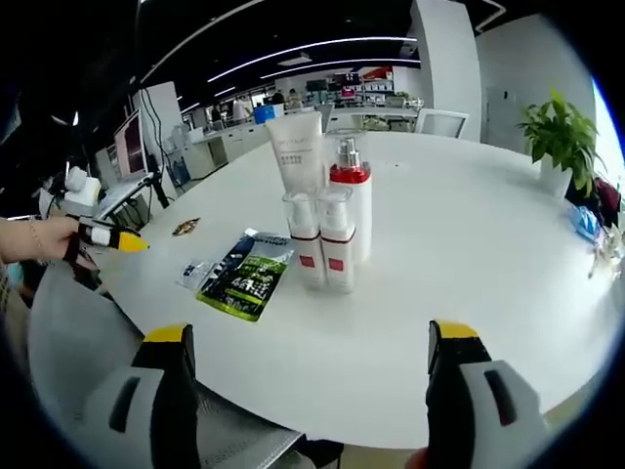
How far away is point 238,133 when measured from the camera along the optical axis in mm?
2588

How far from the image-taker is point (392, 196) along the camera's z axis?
1.264 ft

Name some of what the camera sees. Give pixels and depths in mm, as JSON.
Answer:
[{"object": "matt white tube", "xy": [298, 151], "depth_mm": 197}, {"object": "dark pouch", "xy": [244, 276], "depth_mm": 271}, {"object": "red-and-white bottles", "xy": [337, 239], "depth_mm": 180}]

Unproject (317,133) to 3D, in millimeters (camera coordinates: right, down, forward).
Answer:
(7, -98, 183)

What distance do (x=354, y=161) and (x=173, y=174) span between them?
161.45 inches

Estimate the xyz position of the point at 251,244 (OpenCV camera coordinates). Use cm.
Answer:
(-9.7, 1.7, 32.8)

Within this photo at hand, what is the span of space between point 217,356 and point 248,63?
5.622m

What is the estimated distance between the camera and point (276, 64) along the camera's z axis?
158.22 inches

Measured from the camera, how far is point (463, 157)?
0.549 meters

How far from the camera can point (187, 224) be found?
0.447m

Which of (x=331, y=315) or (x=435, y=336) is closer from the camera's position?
(x=435, y=336)

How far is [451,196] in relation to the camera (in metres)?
0.356

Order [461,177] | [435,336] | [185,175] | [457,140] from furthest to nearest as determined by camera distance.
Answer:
[185,175], [457,140], [461,177], [435,336]

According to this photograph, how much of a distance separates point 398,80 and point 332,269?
18.576 feet

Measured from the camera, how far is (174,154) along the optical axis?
309.0cm

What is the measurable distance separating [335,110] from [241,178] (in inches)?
93.96

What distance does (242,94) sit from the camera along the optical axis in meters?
4.546

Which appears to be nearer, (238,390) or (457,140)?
(238,390)
